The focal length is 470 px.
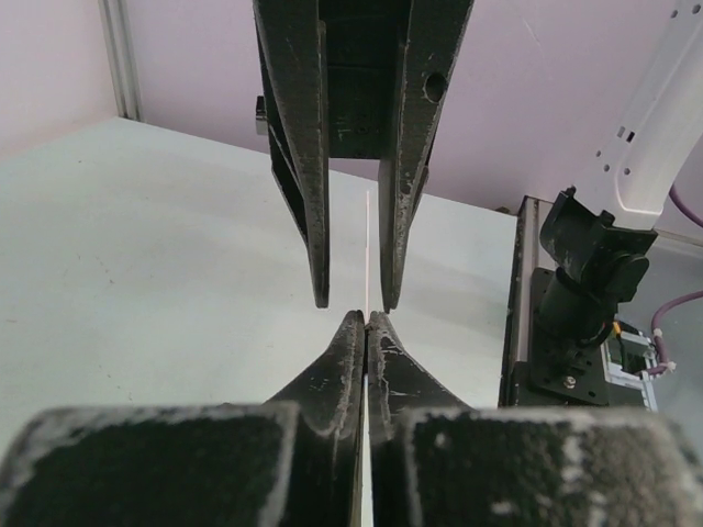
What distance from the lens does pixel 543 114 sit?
0.68m

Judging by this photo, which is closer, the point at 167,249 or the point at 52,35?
the point at 167,249

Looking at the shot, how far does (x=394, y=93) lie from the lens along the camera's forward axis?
16.8cm

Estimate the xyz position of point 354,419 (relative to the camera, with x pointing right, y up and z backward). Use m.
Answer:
(0.000, -0.023, -0.069)

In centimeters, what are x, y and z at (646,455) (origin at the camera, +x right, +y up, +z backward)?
(2.0, -1.3, -3.1)

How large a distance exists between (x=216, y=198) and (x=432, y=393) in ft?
2.00

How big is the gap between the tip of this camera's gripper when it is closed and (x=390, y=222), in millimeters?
42

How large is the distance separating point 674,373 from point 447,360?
9.19 inches

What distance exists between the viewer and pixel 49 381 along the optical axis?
38.5 cm

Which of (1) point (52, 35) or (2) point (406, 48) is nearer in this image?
(2) point (406, 48)

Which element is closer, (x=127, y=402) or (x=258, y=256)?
(x=127, y=402)

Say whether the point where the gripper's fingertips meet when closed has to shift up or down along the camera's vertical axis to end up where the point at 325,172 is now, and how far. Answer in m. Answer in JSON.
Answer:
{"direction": "up", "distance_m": 0.050}

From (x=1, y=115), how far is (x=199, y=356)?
20.49 inches

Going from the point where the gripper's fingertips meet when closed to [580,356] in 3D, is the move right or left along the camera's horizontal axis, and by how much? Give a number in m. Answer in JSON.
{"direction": "right", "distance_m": 0.219}

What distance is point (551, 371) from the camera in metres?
0.43

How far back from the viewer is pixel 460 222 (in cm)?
66.5

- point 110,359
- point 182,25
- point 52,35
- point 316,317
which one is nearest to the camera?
point 110,359

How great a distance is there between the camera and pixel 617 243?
1.258ft

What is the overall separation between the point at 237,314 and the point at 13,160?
463 millimetres

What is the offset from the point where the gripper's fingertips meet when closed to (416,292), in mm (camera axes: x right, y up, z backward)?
(68, -14, -375)

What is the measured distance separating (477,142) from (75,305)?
583mm

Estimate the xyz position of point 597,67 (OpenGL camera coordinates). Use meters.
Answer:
(0.335, 0.267, -0.625)

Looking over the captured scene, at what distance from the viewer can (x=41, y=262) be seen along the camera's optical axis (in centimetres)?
50.4

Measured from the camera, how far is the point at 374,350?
109mm

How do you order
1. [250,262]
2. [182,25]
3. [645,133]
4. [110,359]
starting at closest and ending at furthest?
[645,133] → [110,359] → [250,262] → [182,25]

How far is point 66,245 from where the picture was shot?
1.744ft

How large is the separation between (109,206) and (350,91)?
20.48 inches
